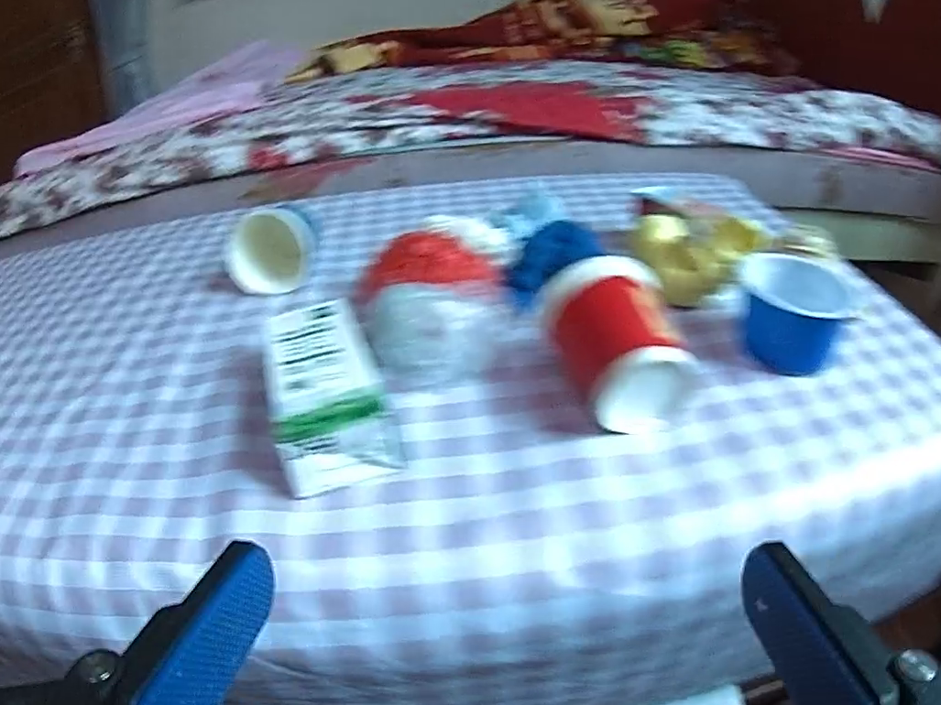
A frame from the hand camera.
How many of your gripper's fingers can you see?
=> You can see two gripper fingers.
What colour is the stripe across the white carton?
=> Green
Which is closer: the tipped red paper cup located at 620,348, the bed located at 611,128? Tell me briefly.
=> The tipped red paper cup is the nearer one.
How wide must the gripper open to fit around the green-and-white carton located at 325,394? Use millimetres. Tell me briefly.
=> 58 mm wide.
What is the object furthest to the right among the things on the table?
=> It is a small blue tub with a white inside.
